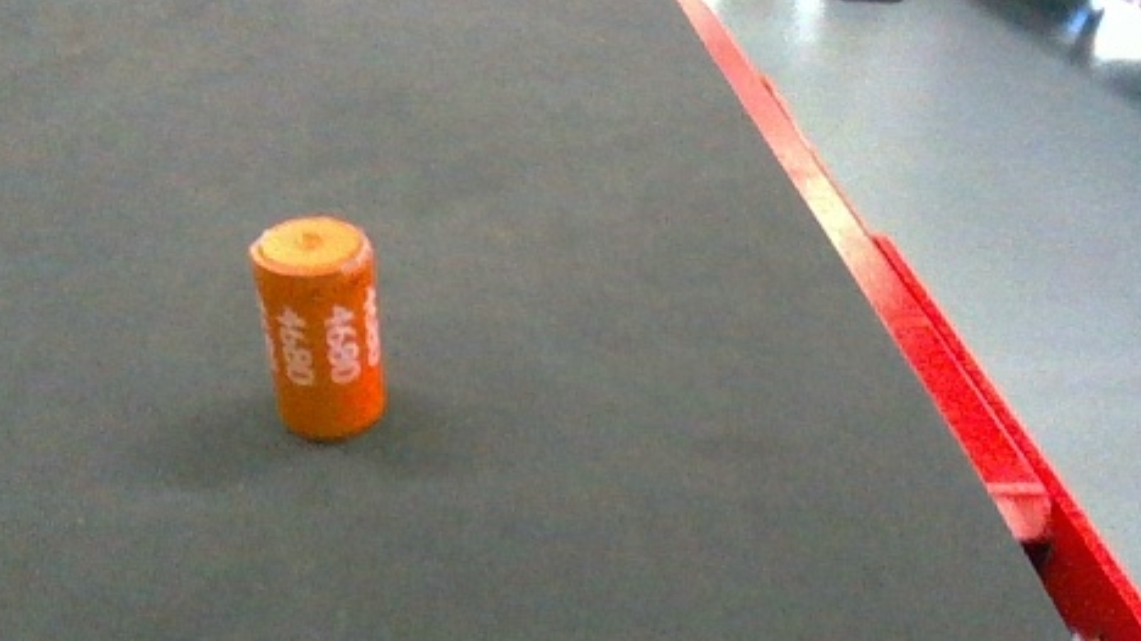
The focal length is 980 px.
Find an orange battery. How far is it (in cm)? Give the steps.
Pixel: (313, 266)
Endpoints: (306, 217), (342, 436)
Span in the image = sqrt((342 - 306)^2 + (436 - 217)^2) = 222 px
Actual span: about 8.6 cm
Distance = focal length * actual span / span in the image = 980 * 8.6 / 222 = 38.0 cm
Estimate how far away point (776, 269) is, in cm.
54.0
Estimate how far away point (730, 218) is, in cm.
58.6
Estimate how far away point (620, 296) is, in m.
0.506
